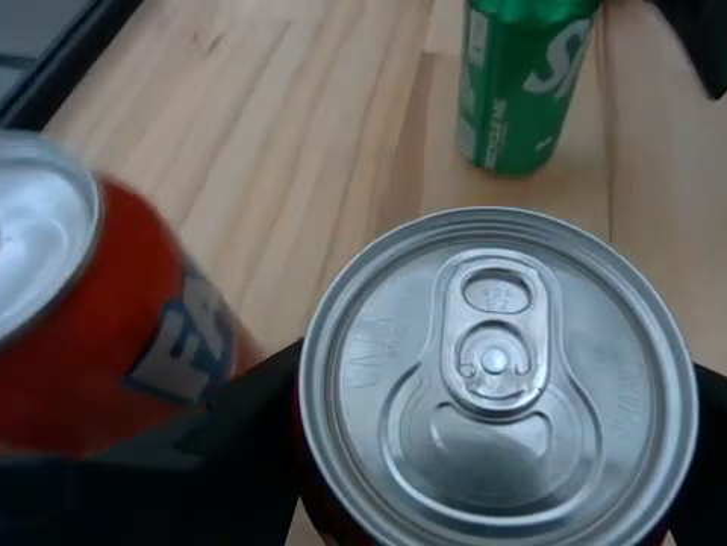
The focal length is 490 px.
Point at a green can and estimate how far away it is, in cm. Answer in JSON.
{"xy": [526, 35], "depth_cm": 22.5}
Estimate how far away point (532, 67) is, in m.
0.24
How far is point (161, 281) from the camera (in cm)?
10.5
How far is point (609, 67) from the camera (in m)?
0.37
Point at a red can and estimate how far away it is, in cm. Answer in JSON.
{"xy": [96, 338], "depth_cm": 9.3}
